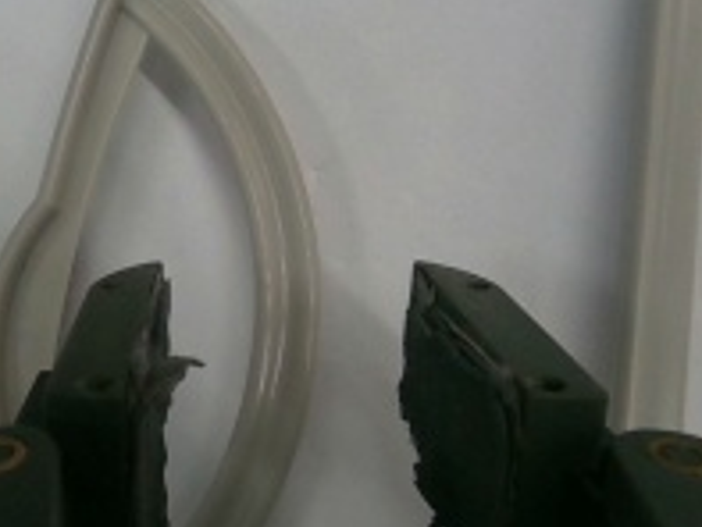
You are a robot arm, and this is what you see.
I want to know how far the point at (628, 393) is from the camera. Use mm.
126
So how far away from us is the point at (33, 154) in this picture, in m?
0.130
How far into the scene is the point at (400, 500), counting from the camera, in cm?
12.6
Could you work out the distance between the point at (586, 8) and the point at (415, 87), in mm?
32
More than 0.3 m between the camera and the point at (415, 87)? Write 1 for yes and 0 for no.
0
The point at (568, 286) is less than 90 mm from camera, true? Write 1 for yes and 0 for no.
0
